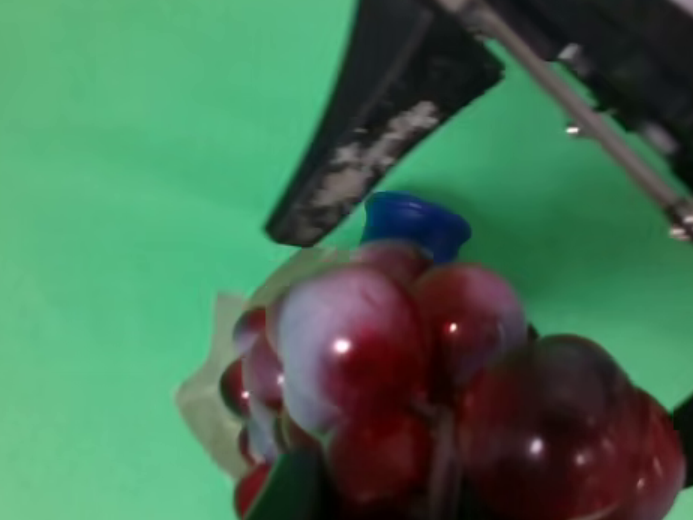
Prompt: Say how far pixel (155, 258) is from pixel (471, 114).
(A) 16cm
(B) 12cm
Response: (A) 16cm

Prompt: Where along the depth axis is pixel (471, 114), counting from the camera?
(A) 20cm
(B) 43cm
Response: (B) 43cm

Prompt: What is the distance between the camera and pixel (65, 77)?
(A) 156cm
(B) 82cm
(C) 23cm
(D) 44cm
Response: (D) 44cm

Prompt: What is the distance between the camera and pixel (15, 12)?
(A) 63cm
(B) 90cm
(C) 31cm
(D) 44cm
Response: (D) 44cm

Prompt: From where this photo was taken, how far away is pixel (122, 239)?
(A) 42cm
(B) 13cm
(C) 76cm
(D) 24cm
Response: (A) 42cm

